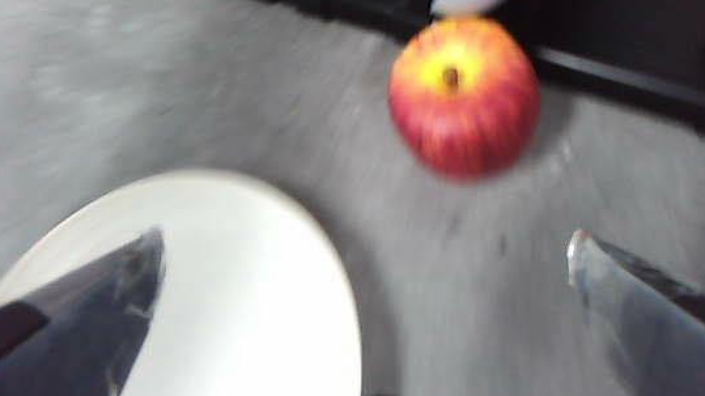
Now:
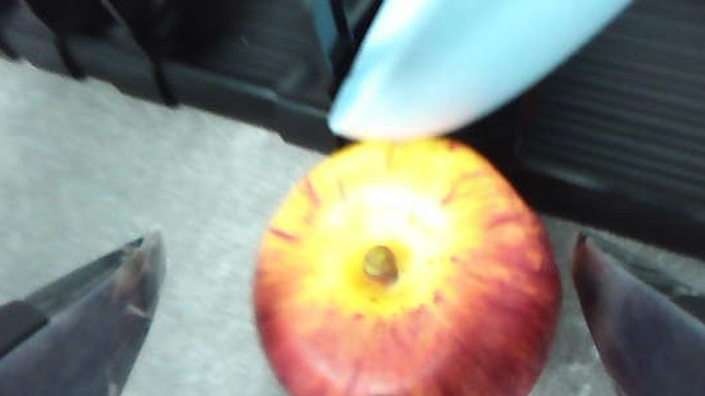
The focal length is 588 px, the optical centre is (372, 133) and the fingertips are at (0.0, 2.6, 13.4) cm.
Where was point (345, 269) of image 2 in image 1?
[434, 78]
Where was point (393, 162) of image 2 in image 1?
[459, 28]
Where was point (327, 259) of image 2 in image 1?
[425, 73]
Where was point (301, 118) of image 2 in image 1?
[405, 26]
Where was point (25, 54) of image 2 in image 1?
out of view
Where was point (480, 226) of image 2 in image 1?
[499, 58]
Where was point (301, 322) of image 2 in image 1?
[412, 98]
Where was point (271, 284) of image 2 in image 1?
[398, 83]
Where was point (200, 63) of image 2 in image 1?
out of view
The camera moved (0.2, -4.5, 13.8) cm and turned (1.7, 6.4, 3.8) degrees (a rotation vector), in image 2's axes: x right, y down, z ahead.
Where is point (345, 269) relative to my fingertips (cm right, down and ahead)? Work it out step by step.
In image 1: (434, 78)
Lens distortion: small
Corrected for the turn = (434, 78) rotated by (-1.7, -6.4, -3.8) degrees = (365, 94)
Parallax in y = 94 − 269 = -175 px
Pixels from centre = 94 − 133 = -39 px
Depth = (focal length × move down − pixels from centre × move ahead) / parallax = (588 × (-4.5) − (-39) × 13.8) / (-175) = (-2646 − (-538.2)) / (-175) = -2107.8 / (-175) = 12.0 cm
Right of the camera = (x − centre x) × depth / focal length = (345 − 372) × 12.0 / 588 = -0.6 cm
Down from the camera = (y − centre y) × depth / focal length = (269 − 133) × 12.0 / 588 = 2.8 cm
From the fingertips = (right, down, depth) − fingertips = (-0.6, 2.8, 12.0) − (0.0, 2.6, 13.4) = (-0.6, 0.2, -1.4) cm
Between the fingers? yes
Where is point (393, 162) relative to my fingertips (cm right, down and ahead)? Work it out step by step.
In image 1: (459, 28)
Lens distortion: small
Corrected for the turn = (459, 28) rotated by (-1.7, -6.4, -3.8) degrees = (386, 44)
Parallax in y = 44 − 162 = -118 px
Pixels from centre = 44 − 133 = -89 px
Depth = (focal length × move down − pixels from centre × move ahead) / parallax = (588 × (-4.5) − (-89) × 13.8) / (-118) = (-2646 − (-1228.2)) / (-118) = -1417.8 / (-118) = 12.0 cm
Right of the camera = (x − centre x) × depth / focal length = (393 − 372) × 12.0 / 588 = 0.4 cm
Down from the camera = (y − centre y) × depth / focal length = (162 − 133) × 12.0 / 588 = 0.6 cm
From the fingertips = (right, down, depth) − fingertips = (0.4, 0.6, 12.0) − (0.0, 2.6, 13.4) = (0.4, -2.0, -1.4) cm
Between the fingers? no
